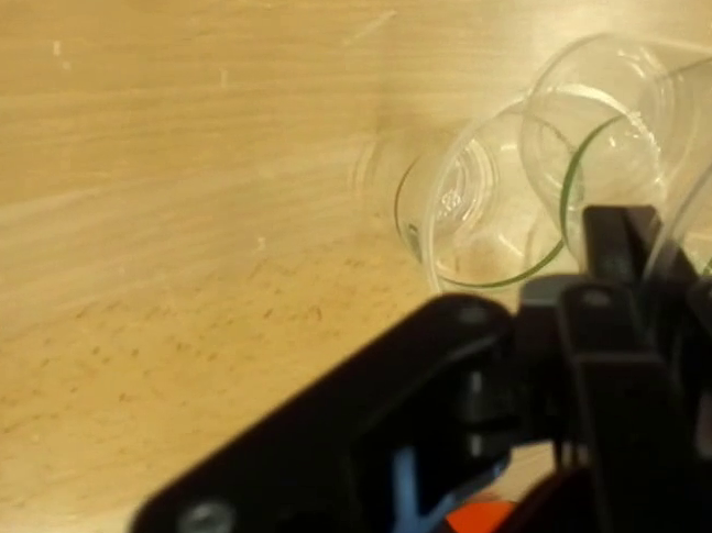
**Question:** What's the camera depth reading for the point at [444, 103]?
A. 10 inches B. 14 inches
**Answer:** B. 14 inches

**Question:** Work out how far the point at [470, 65] is from the camera's viewpoint.
A. 10 inches B. 14 inches
**Answer:** B. 14 inches

**Question:** depth of the point at [197, 236]
A. 14 inches B. 9 inches C. 22 inches
**Answer:** A. 14 inches

**Question:** How far is the point at [197, 236] located from the point at [81, 293]?
A. 2 inches B. 4 inches
**Answer:** A. 2 inches

**Question:** The point at [46, 171] from the point at [364, 164], distance?
A. 3 inches B. 5 inches C. 2 inches
**Answer:** B. 5 inches

